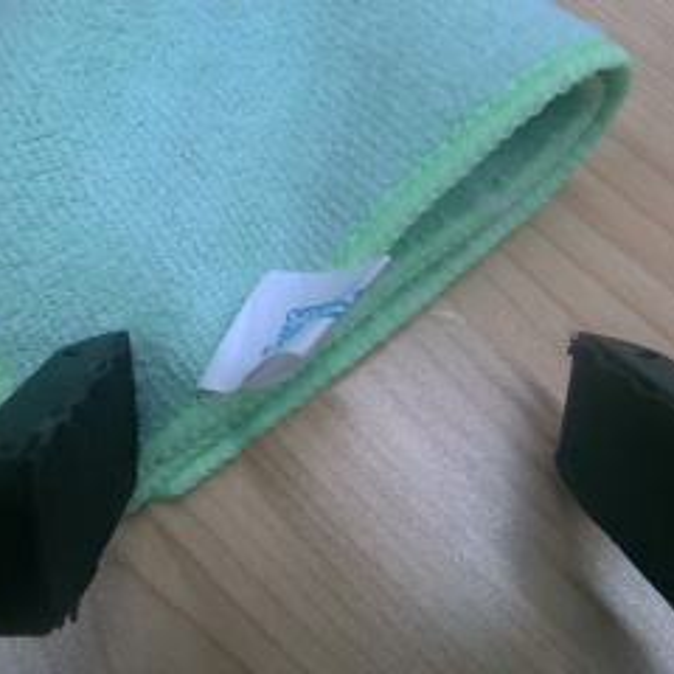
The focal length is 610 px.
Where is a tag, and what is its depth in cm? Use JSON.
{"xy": [296, 304], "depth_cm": 10.4}
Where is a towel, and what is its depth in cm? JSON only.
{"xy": [116, 155], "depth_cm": 10.6}
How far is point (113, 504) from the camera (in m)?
0.081
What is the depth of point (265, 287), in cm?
10.5
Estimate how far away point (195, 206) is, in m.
0.101
